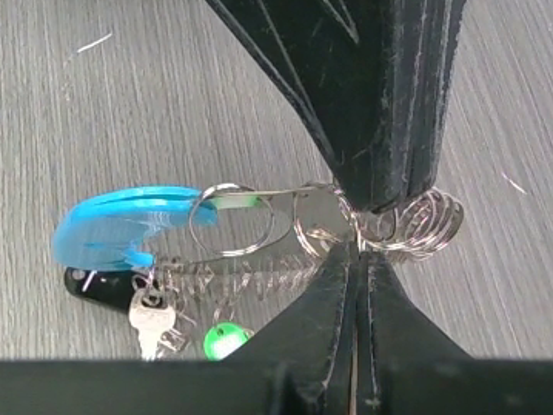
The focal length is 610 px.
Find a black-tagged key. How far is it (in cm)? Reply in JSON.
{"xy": [96, 283], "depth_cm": 29.3}
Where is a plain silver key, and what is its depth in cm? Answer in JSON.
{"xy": [151, 320], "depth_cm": 30.0}
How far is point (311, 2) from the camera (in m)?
0.125
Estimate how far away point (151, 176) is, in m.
0.337
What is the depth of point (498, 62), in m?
0.487
